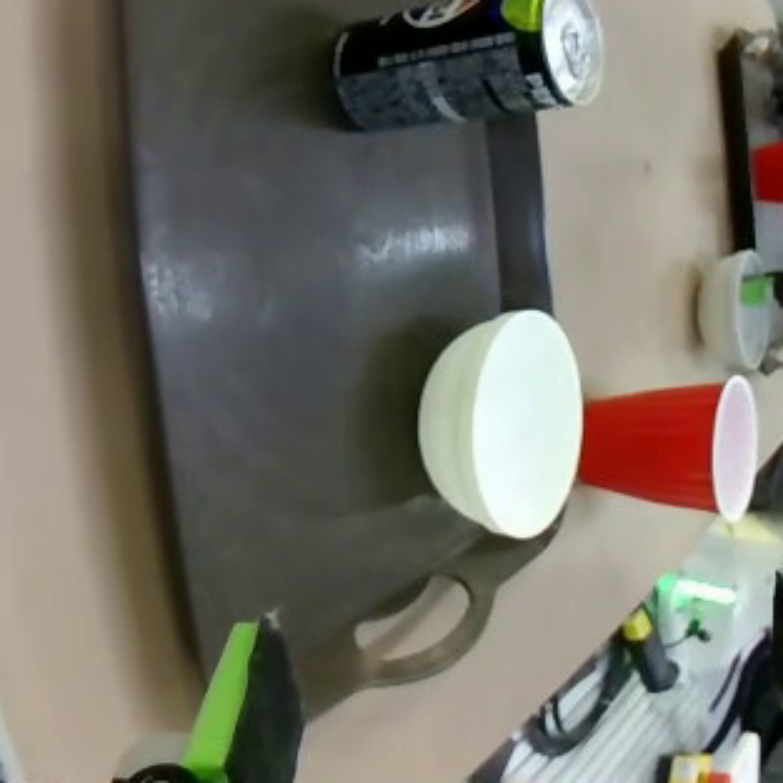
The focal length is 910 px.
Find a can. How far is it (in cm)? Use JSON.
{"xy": [471, 61], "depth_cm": 36.2}
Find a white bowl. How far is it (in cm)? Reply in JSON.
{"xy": [506, 421], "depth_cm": 42.6}
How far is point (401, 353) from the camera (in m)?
0.450
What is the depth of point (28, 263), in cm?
28.7
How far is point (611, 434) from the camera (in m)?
0.541
